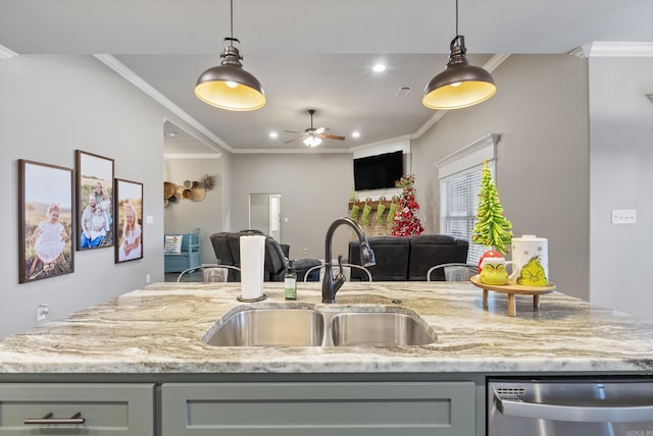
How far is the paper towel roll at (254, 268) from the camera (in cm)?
137.9
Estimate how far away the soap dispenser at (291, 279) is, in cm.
137.9
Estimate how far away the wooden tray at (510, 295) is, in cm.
111.7
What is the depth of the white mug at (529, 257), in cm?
115.1
